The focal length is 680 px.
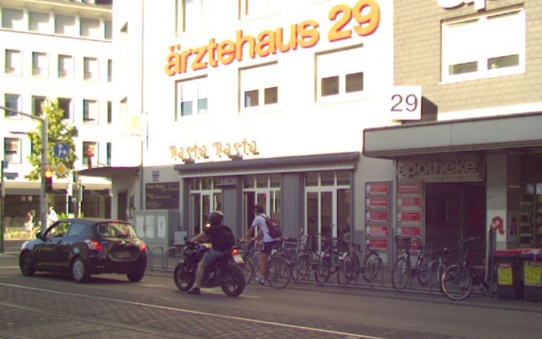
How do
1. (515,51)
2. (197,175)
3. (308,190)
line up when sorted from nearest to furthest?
(515,51) < (308,190) < (197,175)

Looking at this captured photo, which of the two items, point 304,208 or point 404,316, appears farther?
point 304,208

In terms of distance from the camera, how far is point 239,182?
22754 millimetres

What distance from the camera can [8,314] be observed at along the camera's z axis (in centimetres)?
990

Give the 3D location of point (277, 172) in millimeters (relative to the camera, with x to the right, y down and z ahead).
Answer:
(195, 92, 21454)

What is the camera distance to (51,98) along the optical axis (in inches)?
1953

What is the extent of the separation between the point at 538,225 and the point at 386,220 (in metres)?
4.02

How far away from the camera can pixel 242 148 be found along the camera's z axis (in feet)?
73.6

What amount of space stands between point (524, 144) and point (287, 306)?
6.55 m

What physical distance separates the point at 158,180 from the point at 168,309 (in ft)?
49.9

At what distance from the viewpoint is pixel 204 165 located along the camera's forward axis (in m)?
23.9

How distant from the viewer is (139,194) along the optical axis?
86.5 ft

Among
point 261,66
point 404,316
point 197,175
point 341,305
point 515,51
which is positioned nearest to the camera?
point 404,316

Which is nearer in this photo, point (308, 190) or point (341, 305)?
point (341, 305)

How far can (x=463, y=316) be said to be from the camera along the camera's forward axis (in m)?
10.7

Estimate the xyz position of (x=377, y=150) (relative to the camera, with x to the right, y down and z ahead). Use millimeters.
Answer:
(2705, -462, 17119)

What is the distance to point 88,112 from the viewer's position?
167 ft

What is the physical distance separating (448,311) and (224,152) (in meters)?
12.8

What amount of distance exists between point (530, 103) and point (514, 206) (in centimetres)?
250

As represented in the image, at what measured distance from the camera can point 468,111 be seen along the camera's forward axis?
56.4ft

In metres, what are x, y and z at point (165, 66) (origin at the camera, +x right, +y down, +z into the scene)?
(-3.97, -3.74, 25.65)

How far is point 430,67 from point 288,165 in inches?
212

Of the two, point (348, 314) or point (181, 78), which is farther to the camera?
point (181, 78)
